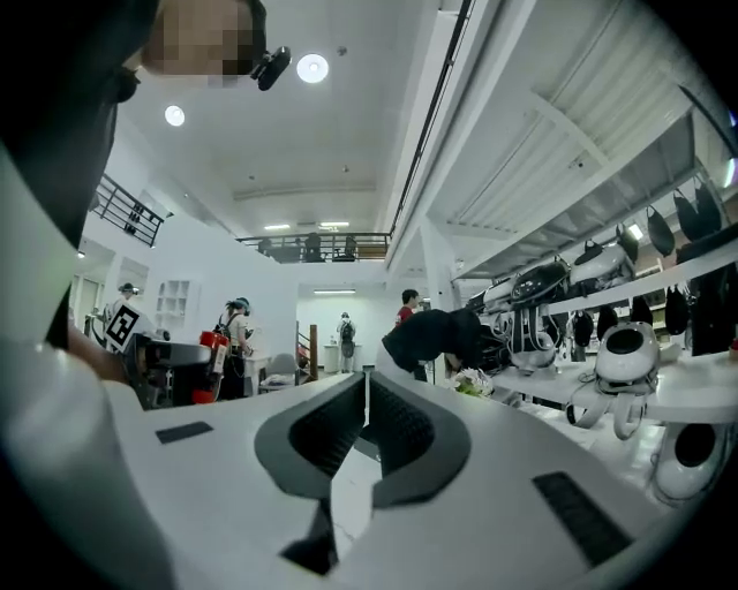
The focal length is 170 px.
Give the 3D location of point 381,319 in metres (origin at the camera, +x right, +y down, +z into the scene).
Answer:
(0.341, 0.827, 4.918)

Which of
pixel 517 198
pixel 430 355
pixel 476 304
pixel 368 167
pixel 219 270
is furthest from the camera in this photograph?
pixel 368 167

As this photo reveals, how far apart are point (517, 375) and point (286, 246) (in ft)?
17.309

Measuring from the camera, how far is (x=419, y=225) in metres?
2.052

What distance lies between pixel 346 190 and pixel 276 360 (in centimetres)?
525.8

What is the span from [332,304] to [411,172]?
12.422 ft

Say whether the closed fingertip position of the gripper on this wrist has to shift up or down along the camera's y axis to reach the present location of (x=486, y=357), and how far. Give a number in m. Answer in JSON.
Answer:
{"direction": "down", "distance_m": 0.441}

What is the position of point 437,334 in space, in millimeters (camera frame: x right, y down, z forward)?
(411, 264, 993)

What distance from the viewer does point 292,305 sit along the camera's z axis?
8.714 feet

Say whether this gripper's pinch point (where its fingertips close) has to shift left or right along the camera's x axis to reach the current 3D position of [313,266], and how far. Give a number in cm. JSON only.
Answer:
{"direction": "left", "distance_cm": 140.2}

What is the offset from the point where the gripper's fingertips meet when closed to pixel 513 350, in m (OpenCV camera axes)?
(0.808, 0.281, 0.672)

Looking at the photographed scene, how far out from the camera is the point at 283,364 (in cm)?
222.5

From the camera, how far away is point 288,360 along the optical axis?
2299 millimetres

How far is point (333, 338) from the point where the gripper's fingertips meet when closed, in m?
4.919

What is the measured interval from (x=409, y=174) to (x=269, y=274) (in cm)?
288.6

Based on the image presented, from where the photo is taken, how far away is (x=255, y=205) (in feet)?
17.126

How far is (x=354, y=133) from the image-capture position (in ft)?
10.728

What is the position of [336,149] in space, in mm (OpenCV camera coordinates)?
(-841, -3618, 3710)

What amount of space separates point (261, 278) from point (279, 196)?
13.606ft

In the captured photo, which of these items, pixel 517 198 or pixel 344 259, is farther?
pixel 344 259

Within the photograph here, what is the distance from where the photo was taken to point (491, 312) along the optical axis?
100.9cm

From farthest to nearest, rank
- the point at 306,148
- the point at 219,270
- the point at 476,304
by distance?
the point at 306,148 → the point at 219,270 → the point at 476,304

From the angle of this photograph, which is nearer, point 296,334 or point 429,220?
point 429,220

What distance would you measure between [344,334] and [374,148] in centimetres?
475.6

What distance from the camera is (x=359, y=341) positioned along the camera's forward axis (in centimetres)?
473.2

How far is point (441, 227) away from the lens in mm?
1795
